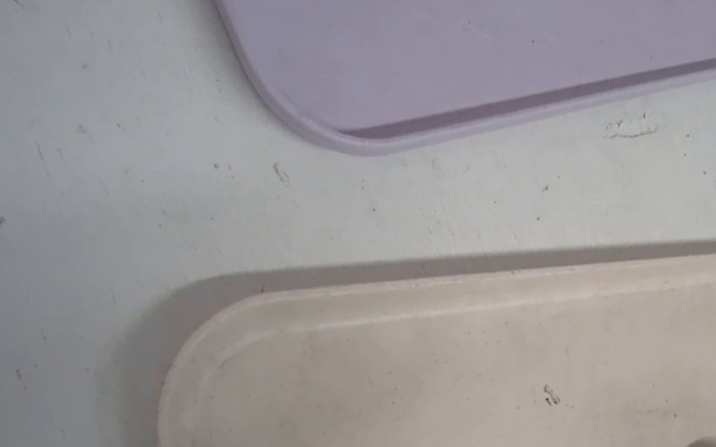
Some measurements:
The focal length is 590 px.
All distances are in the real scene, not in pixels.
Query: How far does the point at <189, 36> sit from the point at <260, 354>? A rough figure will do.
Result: around 9 cm
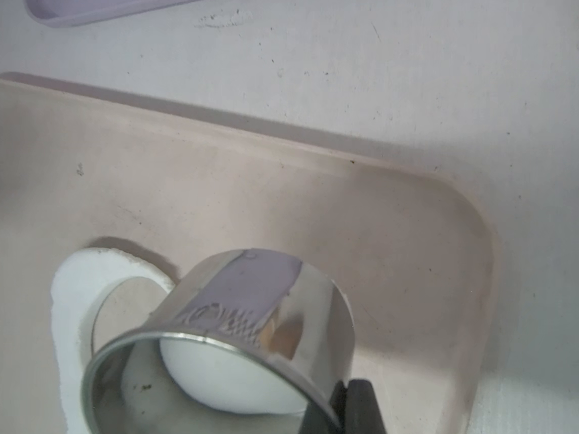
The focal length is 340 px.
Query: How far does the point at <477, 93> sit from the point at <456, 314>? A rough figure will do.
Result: around 9 cm
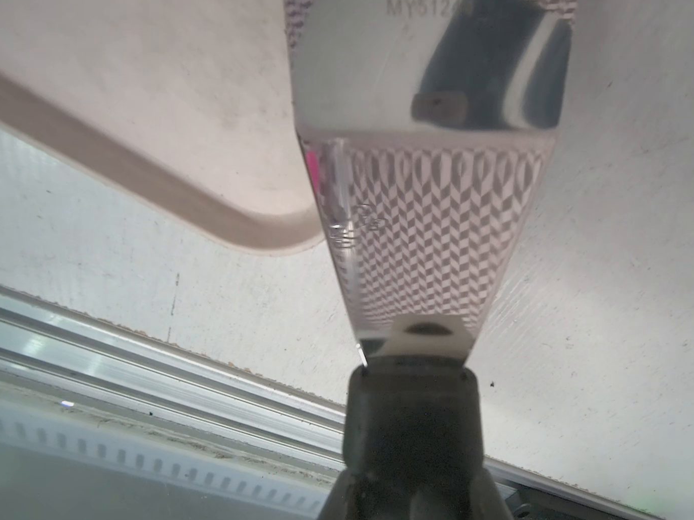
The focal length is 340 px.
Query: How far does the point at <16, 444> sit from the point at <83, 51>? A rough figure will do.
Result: around 23 cm
